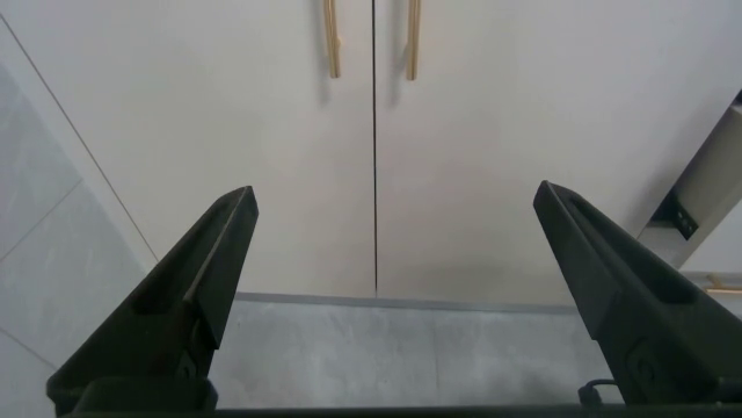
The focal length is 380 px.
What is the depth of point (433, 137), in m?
0.435
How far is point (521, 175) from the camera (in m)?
0.466
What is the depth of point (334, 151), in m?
0.455
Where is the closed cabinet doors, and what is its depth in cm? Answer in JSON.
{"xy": [487, 174], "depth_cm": 46.7}
